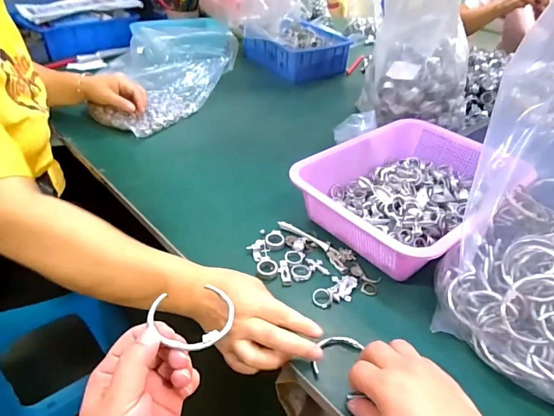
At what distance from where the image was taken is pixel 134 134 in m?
0.71

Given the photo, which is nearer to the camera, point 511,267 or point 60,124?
point 511,267

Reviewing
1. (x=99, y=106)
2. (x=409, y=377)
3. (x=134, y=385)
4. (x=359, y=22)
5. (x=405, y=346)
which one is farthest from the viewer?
(x=359, y=22)

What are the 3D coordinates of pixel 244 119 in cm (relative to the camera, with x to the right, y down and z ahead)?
(-7.0, -18.8, 81.5)

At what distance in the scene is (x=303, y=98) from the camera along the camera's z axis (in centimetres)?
91.8

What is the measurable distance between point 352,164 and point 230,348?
34.8 cm

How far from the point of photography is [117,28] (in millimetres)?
1108

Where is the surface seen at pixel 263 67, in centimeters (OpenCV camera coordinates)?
(-3.9, -39.4, 106.6)

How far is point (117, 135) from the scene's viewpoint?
73.6cm

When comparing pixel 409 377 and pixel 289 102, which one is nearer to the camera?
pixel 409 377

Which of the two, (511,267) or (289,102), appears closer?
(511,267)

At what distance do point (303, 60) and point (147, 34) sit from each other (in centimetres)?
36.6

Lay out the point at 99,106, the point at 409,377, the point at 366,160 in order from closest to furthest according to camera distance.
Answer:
the point at 409,377
the point at 366,160
the point at 99,106

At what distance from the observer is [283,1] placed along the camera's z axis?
1.12 m

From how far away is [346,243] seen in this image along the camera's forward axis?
497 mm

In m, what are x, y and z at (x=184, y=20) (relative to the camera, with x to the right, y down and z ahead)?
(-0.276, -0.559, 1.140)

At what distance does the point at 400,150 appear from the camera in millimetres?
644

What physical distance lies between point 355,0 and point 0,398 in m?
1.48

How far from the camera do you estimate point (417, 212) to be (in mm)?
496

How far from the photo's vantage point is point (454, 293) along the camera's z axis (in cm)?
39.4

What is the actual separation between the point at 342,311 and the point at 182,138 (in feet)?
1.56

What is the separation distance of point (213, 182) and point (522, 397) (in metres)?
0.51

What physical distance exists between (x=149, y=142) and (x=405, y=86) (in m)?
0.47
